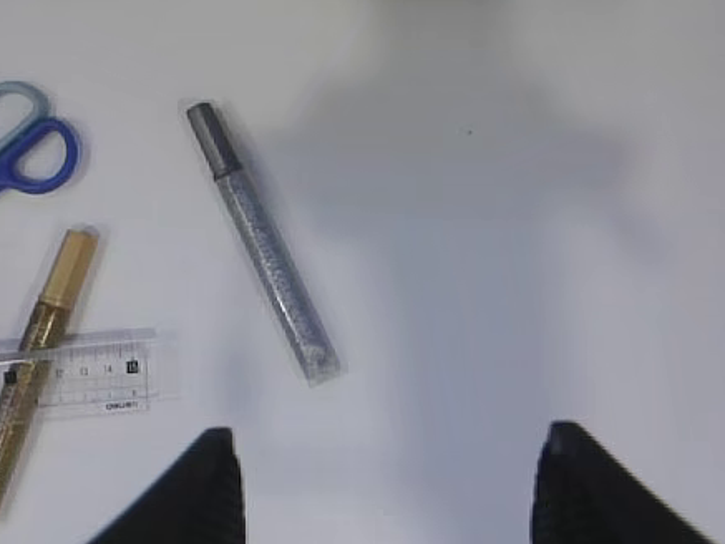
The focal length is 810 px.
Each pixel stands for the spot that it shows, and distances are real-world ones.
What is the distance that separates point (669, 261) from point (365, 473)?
0.161 metres

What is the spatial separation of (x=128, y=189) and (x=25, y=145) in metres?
0.047

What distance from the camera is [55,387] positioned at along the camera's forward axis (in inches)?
13.70

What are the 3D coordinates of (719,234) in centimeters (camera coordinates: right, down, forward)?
(15.5, -1.6, 35.1)

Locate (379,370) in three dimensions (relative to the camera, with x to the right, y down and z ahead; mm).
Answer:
(7, 43, 352)

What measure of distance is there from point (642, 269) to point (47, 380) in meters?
0.258

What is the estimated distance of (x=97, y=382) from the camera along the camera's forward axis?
0.347 m

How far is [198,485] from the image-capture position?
0.097 m

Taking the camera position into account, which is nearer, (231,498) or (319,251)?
(231,498)

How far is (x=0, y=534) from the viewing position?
13.91 inches

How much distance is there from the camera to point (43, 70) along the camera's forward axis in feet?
1.205

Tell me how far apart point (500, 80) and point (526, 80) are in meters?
0.012

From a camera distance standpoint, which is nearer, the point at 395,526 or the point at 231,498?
the point at 231,498

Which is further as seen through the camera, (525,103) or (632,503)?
(525,103)

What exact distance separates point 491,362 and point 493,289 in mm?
32

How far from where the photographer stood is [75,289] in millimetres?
353

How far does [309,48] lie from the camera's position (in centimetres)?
36.4

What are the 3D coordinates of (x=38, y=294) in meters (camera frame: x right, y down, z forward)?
(-0.140, 0.010, 0.360)

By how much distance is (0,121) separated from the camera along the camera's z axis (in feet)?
1.201

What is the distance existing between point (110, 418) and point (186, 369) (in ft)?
0.126

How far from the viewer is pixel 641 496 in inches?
3.69
